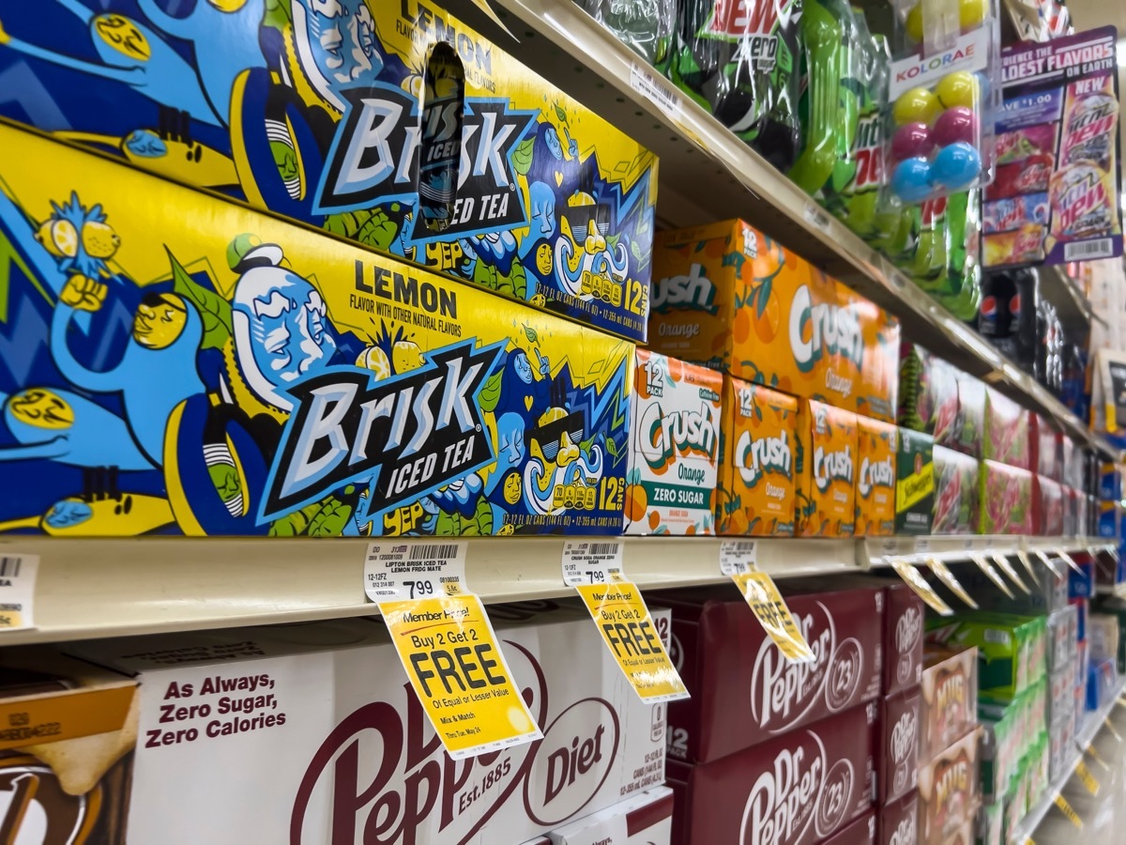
Operator: Let's figure out how wide the yellow promotional coupon tag at 447,647 is. Tell me briefly.
Robot: Roughly 5.3 centimeters.
Operator: What depth would a depth sensor at the camera report for the crush orange 12-pack box at 770,319? Tell me briefly.
Robot: About 93.1 centimeters from the camera.
Operator: How far into the scene is the yellow promotional coupon tag at 447,647, counting from the camera? Tell me briefly.
Robot: 56.0 centimeters, roughly.
Operator: How long is it, the yellow promotional coupon tag at 447,647? Tell me briefly.
Robot: 12.7 centimeters end to end.
